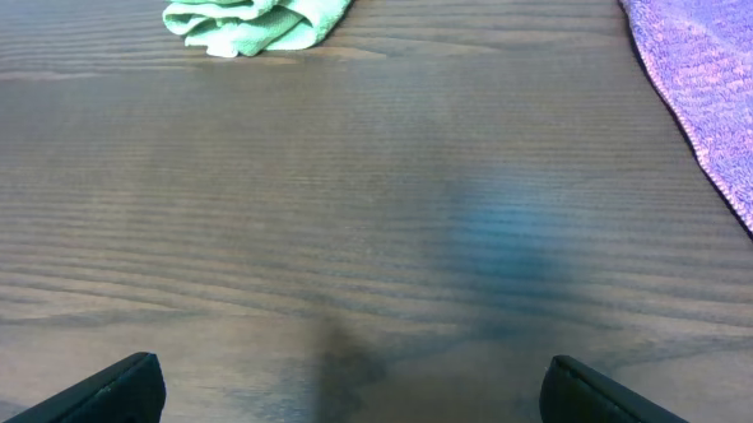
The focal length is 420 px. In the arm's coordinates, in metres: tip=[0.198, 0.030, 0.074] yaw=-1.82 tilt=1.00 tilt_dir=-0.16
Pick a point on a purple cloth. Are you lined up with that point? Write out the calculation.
Purple cloth: at (692, 32)
Spot straight below the gripper: (373, 419)
Offset right in the image ≈ 0.198 m
Offset up in the image ≈ 0.211 m
Image right, in the arm's axes = (cos(yaw), sin(yaw)) = (cos(-1.82), sin(-1.82)) = (-0.247, -0.969)
Image up, in the arm's axes = (-sin(yaw), cos(yaw)) = (0.969, -0.247)
Move = offset right * image right + offset up * image up = 0.198 * (-0.247, -0.969) + 0.211 * (0.969, -0.247) = (0.156, -0.244) m
Goal = tip + move = (0.198, 0.030) + (0.156, -0.244) = (0.354, -0.214) m
Distance to move = sqrt(0.156^2 + (-0.244)^2) = 0.290 m
Lined up (within 0.02 m)? 0.290 >= 0.02, so no
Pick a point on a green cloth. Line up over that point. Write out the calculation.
Green cloth: at (245, 27)
Spot straight below the gripper: (373, 419)
Offset right in the image ≈ -0.081 m
Offset up in the image ≈ 0.245 m
Image right, in the arm's axes = (cos(yaw), sin(yaw)) = (cos(-1.82), sin(-1.82)) = (-0.247, -0.969)
Image up, in the arm's axes = (-sin(yaw), cos(yaw)) = (0.969, -0.247)
Move = offset right * image right + offset up * image up = -0.081 * (-0.247, -0.969) + 0.245 * (0.969, -0.247) = (0.257, 0.018) m
Goal = tip + move = (0.198, 0.030) + (0.257, 0.018) = (0.455, 0.048) m
Distance to move = sqrt(0.257^2 + 0.018^2) = 0.258 m
Lined up before moving (within 0.02 m)? 0.258 >= 0.02, so no
